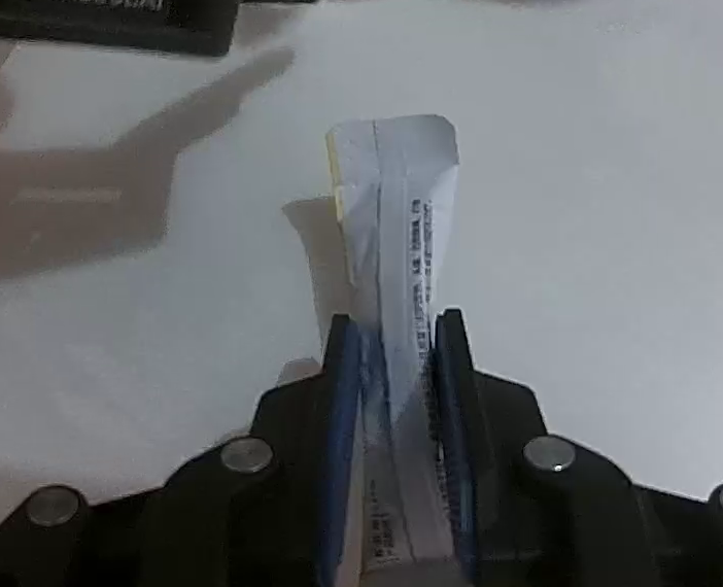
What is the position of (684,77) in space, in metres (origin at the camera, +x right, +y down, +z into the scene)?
(0.095, -0.060, 0.160)

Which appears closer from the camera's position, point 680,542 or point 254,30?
point 680,542

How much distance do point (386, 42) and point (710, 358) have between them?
13.0 centimetres

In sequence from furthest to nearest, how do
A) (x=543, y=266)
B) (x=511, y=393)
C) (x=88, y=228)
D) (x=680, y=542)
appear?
(x=88, y=228) → (x=543, y=266) → (x=511, y=393) → (x=680, y=542)

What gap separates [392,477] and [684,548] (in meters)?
0.055

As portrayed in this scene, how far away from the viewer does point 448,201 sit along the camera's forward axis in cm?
13.0

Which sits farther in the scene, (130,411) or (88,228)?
(88,228)

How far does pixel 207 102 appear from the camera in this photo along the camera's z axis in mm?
186

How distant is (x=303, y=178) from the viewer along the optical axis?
16.8 centimetres

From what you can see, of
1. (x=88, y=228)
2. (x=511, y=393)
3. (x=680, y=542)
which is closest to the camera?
(x=680, y=542)

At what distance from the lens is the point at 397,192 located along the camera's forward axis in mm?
130

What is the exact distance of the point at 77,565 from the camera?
0.064 m

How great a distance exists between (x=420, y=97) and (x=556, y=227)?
0.182ft

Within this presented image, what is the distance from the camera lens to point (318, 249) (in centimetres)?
15.8

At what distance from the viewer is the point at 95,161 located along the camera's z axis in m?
0.184

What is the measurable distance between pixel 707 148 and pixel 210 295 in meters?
0.137

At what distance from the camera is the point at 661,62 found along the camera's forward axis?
6.44 inches

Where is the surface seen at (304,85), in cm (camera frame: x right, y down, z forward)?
(-1.8, -6.1, 18.1)

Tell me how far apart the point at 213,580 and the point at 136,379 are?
0.098 meters

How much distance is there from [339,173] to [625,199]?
72 millimetres

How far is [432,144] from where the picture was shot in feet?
0.438

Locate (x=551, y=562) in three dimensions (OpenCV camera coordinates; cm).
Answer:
(2.3, 3.4, 7.1)

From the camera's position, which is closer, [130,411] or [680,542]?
[680,542]
